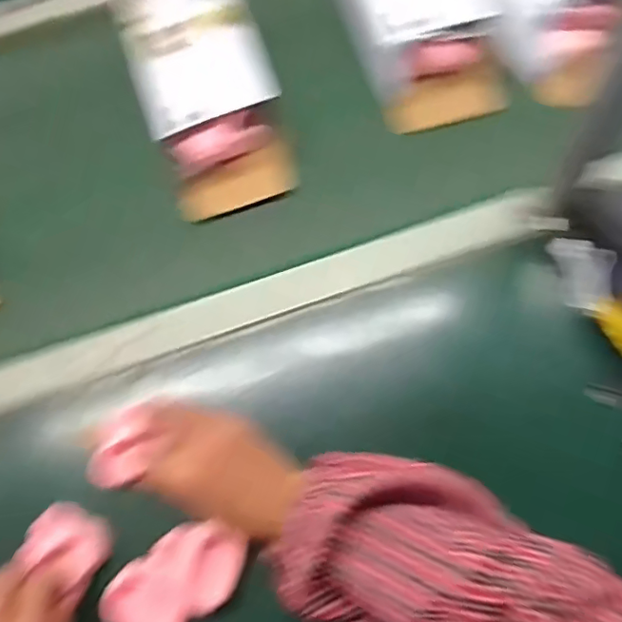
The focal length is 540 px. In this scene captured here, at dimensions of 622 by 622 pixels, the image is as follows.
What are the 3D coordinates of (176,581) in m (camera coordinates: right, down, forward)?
(-0.097, 0.196, 0.387)

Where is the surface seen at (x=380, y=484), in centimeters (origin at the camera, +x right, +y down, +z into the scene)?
(4.8, 11.9, 35.8)

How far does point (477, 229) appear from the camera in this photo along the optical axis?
0.483m

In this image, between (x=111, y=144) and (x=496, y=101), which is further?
(x=111, y=144)

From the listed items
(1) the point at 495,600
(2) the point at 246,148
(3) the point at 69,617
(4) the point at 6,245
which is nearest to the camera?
(1) the point at 495,600

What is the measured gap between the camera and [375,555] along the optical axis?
1.174ft

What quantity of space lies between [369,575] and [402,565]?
27 mm

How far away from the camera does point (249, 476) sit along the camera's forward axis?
38.8 centimetres

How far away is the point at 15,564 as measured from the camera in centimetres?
39.7

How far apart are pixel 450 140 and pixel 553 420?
0.454m

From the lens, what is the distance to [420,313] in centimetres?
95.2

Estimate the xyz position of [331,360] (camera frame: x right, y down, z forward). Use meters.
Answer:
(0.037, 0.086, 0.914)

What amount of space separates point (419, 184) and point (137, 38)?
47.4 cm

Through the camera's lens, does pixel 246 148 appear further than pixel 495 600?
Yes

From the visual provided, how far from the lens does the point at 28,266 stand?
2.067ft

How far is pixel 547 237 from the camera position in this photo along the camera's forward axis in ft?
1.509

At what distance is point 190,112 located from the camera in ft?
1.673

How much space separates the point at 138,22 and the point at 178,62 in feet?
0.200

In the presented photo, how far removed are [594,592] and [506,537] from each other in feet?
0.197

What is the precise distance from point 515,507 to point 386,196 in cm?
52.8

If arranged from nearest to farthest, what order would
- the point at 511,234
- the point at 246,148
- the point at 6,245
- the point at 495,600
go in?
the point at 495,600 → the point at 511,234 → the point at 246,148 → the point at 6,245

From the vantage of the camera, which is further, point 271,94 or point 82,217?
point 82,217

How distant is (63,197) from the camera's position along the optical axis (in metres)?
0.642
